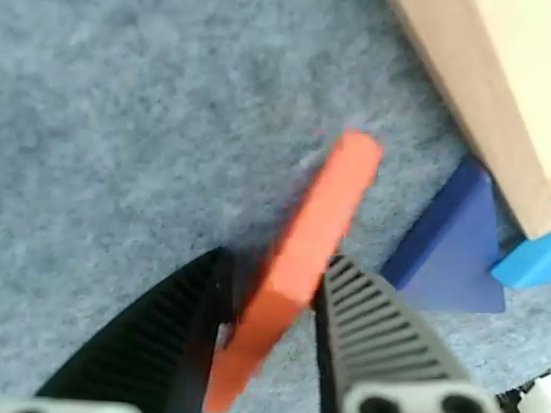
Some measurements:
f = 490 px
Question: The surface at (x=350, y=235) or the surface at (x=506, y=116): which one is farther away from the camera?
Answer: the surface at (x=350, y=235)

Question: Estimate depth: the surface at (x=122, y=162). Use inches.
Answer: 3.5in

Question: Find which of the surface at (x=536, y=351) and the surface at (x=109, y=404) lies farther from the camera.
Answer: the surface at (x=536, y=351)

Question: Based on this photo, what's the distance between the surface at (x=350, y=235) and the surface at (x=122, y=162), in inches?
Answer: 2.3in

Question: Give the depth of the surface at (x=500, y=67) relative to the camera. Use inches.
Answer: 3.5in

Question: From where this photo was taken, how far away is the surface at (x=183, y=33), in inches?
Answer: 3.0in

